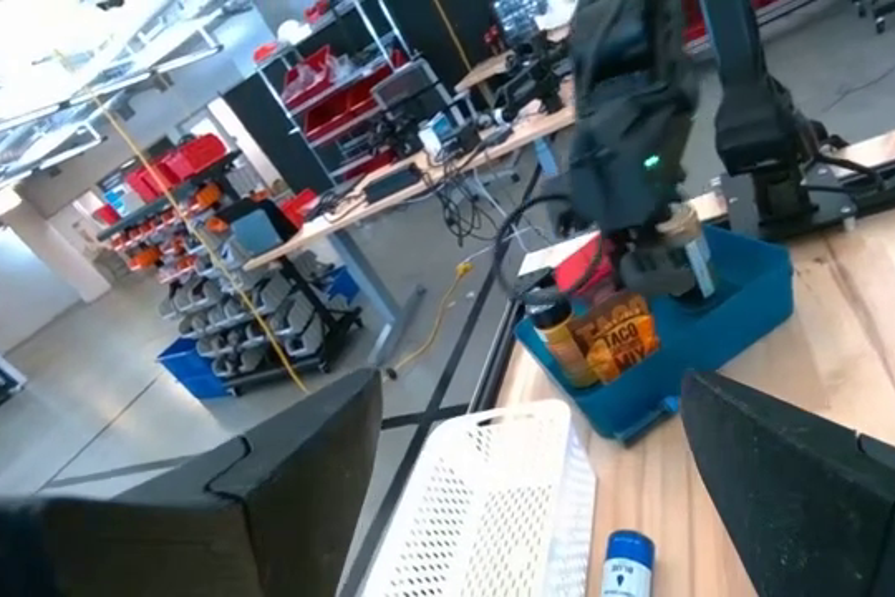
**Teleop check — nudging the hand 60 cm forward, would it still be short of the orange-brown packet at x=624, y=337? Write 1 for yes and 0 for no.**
0

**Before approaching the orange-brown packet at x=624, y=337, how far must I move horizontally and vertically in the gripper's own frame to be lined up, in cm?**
Right: 11.9 cm and down: 14.9 cm

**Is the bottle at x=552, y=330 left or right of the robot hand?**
Right

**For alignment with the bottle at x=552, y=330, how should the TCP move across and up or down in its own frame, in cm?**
Right: 5.2 cm and down: 14.8 cm

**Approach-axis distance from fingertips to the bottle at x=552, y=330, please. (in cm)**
38.6 cm

